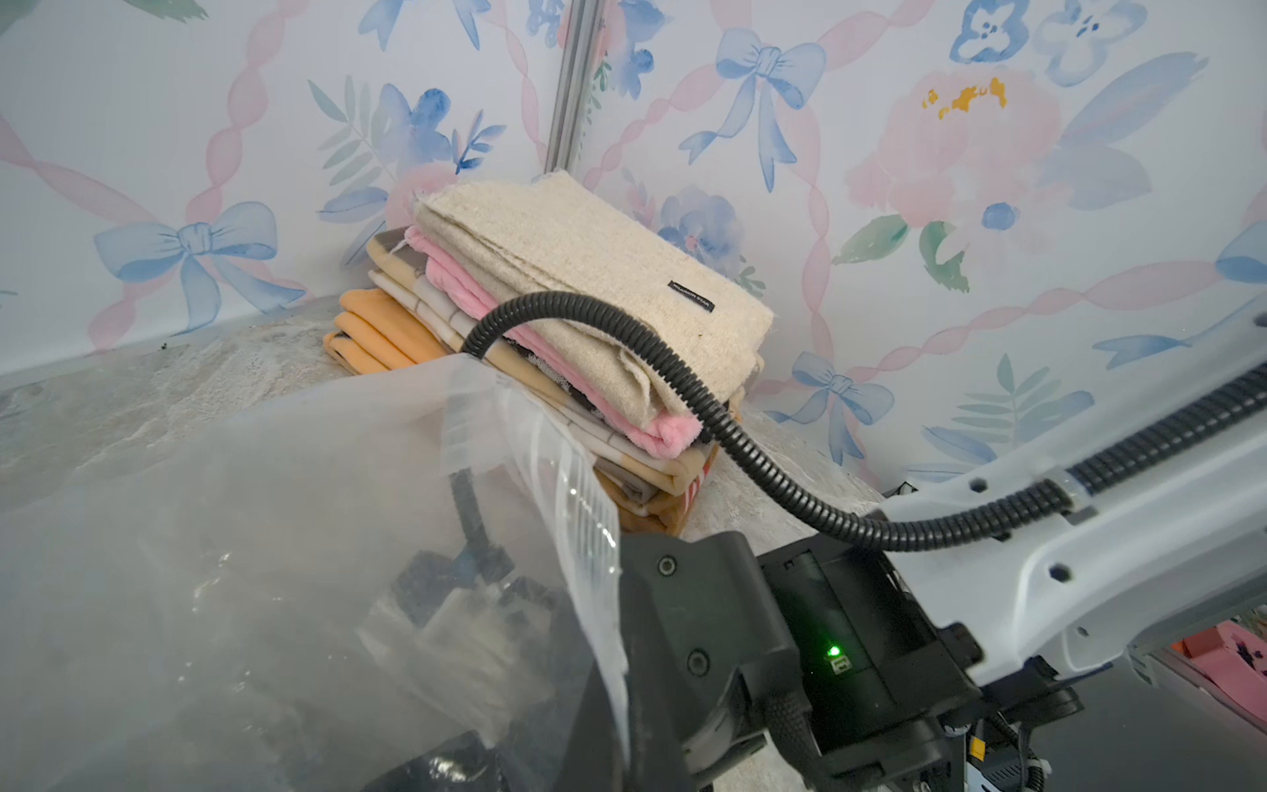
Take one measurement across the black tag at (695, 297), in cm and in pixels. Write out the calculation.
Real size ≈ 4.9 cm
Edge pixels: (670, 281), (713, 308)
Size in the image = √((713 - 670)² + (308 - 281)²) = 51 px
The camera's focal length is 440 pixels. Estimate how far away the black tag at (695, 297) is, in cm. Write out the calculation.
Distance from the camera = focal length · real size / size in the image = 440 · 4.9 / 51 = 42.3 cm
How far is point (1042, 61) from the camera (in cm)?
42.9
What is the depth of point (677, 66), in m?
0.624
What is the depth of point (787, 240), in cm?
62.5
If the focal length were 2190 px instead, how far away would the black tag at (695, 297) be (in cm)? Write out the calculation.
Distance from the camera = focal length · real size / size in the image = 2190 · 4.9 / 51 = 210.4 cm
